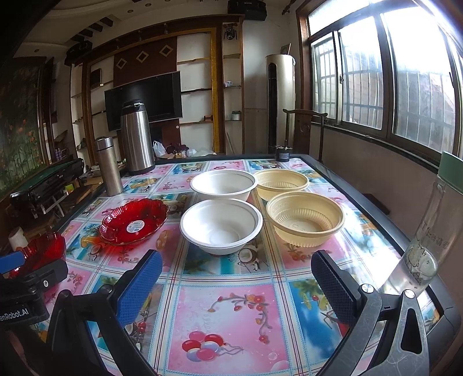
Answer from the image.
how far the white bowl at <219, 226> from the red dish at <134, 221>
In centimeters, please. A rough figure will do. Use a full sentence.
The vector from the white bowl at <219, 226> to the red dish at <134, 221> has a length of 20cm.

Edge to edge, how wide is the white bowl at <219, 226> in centimeters? A rough figure will do. Use a full sentence.
A gripper closing on the white bowl at <219, 226> needs an opening of about 12cm.

How far away does the red dish at <134, 221> sit from the point where this was shot in centimeters? A rough figure will do. Use a full sentence.
Relative to the camera, the red dish at <134, 221> sits at a depth of 35cm.

